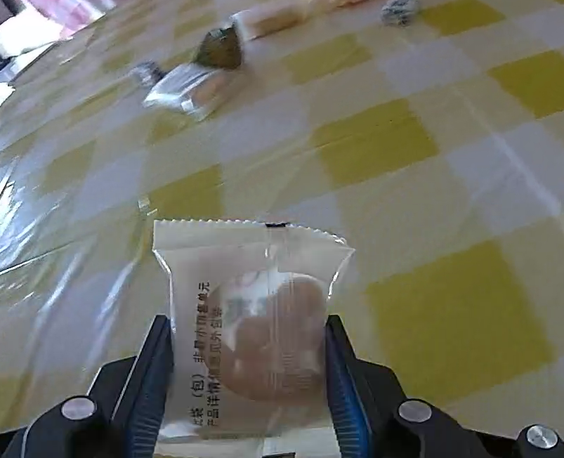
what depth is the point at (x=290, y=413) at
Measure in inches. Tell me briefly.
I'd estimate 4.0 inches.

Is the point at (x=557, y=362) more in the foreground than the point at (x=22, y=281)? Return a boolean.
True

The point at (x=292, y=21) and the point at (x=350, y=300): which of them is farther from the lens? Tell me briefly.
I think the point at (x=292, y=21).

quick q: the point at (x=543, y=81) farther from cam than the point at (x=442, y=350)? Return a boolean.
True

